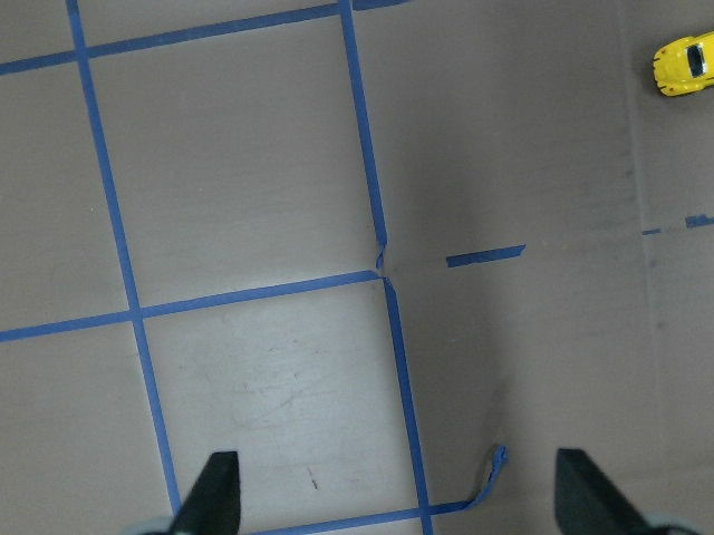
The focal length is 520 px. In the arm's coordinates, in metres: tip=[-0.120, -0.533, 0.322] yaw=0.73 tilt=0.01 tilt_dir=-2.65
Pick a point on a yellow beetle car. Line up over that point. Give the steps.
Yellow beetle car: pixel (681, 64)
Going straight down, the gripper lands at: (377, 294)
Error right in the picture ≈ 0.254 m
Error up in the picture ≈ 0.200 m
Picture right, in the arm's axes = (cos(yaw), sin(yaw)) = (cos(0.73), sin(0.73)) = (0.745, 0.667)
Picture up, in the arm's axes = (-sin(yaw), cos(yaw)) = (-0.667, 0.745)
Move = error right × picture right + error up × picture up = 0.254 × (0.745, 0.667) + 0.200 × (-0.667, 0.745) = (0.056, 0.318) m
New position = tip + move = (-0.120, -0.533) + (0.056, 0.318) = (-0.064, -0.215) m
Distance to move = √(0.056² + 0.318²) = 0.323 m
Already lined up (within 0.02 m)? 0.323 ≥ 0.02, so no
